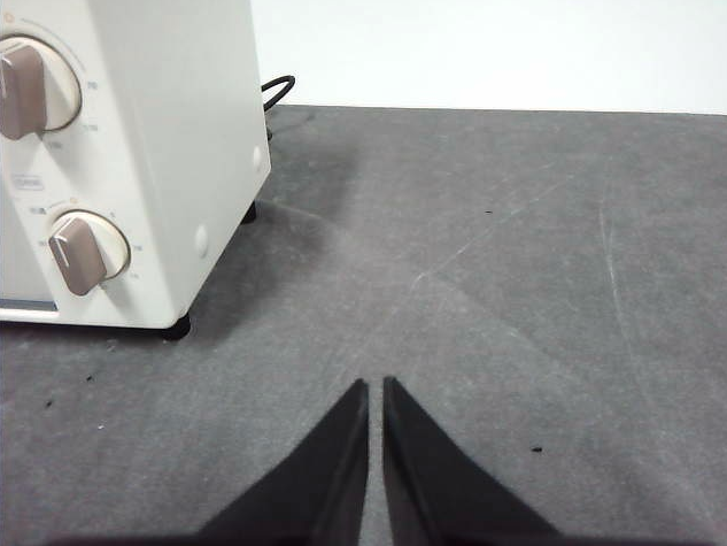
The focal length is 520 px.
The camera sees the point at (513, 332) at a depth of 12.2 inches.
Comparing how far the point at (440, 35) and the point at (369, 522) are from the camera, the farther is the point at (440, 35).
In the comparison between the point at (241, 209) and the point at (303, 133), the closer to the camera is the point at (241, 209).
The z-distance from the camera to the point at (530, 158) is 20.9 inches.
